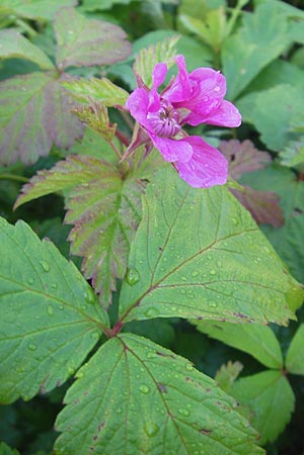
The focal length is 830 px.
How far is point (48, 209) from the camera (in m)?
0.247
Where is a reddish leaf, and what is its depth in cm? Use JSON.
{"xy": [243, 157], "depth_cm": 23.2}
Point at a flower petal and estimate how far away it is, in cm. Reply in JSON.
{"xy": [203, 165], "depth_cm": 17.1}
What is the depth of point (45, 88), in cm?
21.4
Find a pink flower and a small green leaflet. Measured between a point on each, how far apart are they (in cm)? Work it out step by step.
Pink flower: at (181, 111), depth ~ 17.8 cm
Small green leaflet: at (94, 214), depth ~ 18.6 cm
Offset across the image ~ 2.9 cm
Depth offset = 18.6 - 17.8 = 0.8 cm
Total distance = sqrt(offset across the image**2 + depth offset**2) = sqrt(2.9**2 + 0.8**2) = 3.0 cm
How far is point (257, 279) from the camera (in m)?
0.180
